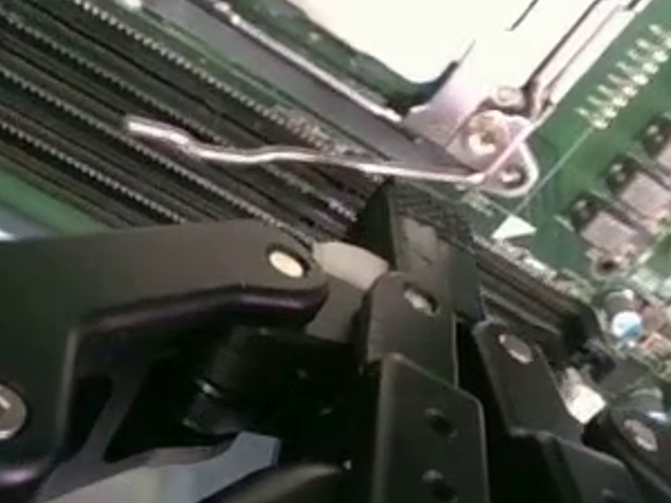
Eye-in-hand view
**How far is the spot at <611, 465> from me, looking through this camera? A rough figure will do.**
10 centimetres

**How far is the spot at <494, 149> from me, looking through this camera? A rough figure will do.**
17 centimetres

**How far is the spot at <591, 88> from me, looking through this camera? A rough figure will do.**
17 centimetres

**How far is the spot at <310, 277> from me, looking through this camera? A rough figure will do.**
12 centimetres

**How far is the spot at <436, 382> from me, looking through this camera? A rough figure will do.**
10 centimetres

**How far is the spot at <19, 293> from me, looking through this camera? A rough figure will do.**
9 centimetres

